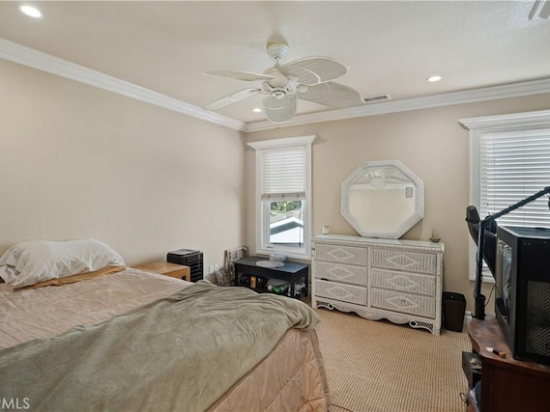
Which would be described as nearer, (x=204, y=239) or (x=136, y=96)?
(x=136, y=96)

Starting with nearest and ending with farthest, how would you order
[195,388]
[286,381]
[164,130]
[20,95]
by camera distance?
[195,388]
[286,381]
[20,95]
[164,130]

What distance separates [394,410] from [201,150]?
3558mm

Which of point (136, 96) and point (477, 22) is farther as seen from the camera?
point (136, 96)

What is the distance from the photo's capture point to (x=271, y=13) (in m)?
1.91

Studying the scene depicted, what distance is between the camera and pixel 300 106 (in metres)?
3.89

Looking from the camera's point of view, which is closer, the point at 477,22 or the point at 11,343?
the point at 11,343

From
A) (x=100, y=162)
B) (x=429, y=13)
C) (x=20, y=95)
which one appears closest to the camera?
(x=429, y=13)

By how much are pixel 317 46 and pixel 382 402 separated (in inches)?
107

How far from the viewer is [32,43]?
7.34 feet

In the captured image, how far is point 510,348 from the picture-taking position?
1.48 m

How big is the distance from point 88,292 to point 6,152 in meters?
1.39

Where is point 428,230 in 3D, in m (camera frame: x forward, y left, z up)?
(3.56, -1.87, -0.30)

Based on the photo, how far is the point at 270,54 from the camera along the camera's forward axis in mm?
2309

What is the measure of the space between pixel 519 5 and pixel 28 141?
149 inches

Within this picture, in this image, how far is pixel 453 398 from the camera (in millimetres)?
2121

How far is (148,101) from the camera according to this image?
10.9ft

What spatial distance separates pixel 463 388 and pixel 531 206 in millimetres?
2054

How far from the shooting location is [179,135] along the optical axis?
372 cm

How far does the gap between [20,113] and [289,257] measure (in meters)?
3.55

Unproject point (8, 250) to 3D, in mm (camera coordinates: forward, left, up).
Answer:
(2175, 2121, -353)

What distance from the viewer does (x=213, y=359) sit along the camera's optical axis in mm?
1210

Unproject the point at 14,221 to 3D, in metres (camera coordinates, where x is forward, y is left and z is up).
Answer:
(2.27, 2.17, -0.13)
